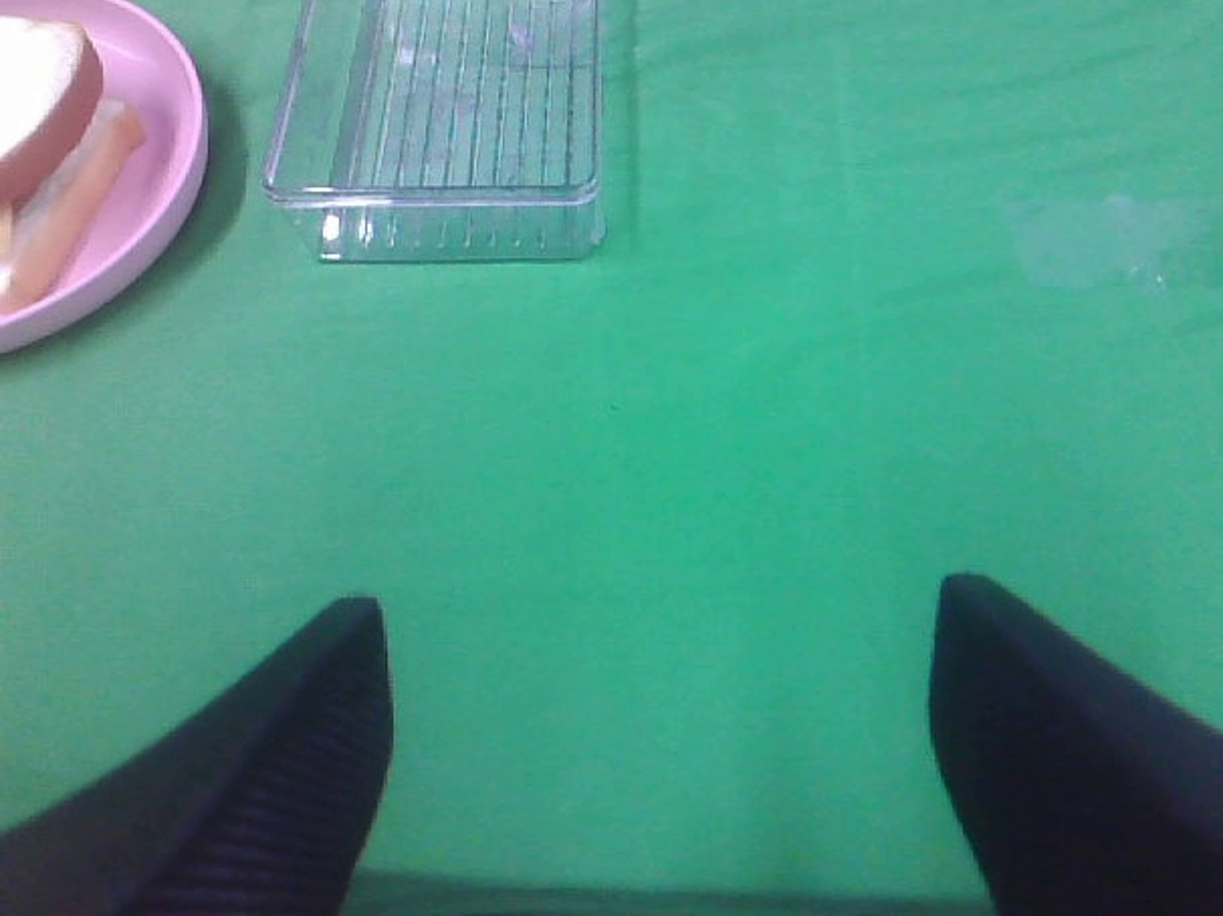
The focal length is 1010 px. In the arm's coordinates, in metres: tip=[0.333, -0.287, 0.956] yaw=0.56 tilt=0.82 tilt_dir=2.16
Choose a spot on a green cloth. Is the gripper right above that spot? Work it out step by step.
Green cloth: pixel (931, 305)
Where the gripper would land: (646, 804)
Error right in the picture ~ 0.119 m
Error up in the picture ~ 0.194 m
Picture right, in the arm's axes = (cos(yaw), sin(yaw)) = (cos(0.56), sin(0.56)) = (0.847, 0.531)
Picture up, in the arm's axes = (-sin(yaw), cos(yaw)) = (-0.531, 0.847)
Move = error right * picture right + error up * picture up = 0.119 * (0.847, 0.531) + 0.194 * (-0.531, 0.847) = (-0.002, 0.228) m
New position = tip + move = (0.333, -0.287) + (-0.002, 0.228) = (0.331, -0.059) m
Length of the move = sqrt((-0.002)**2 + 0.228**2) = 0.228 m
Lined up (within 0.02 m)? 0.228 >= 0.02, so no
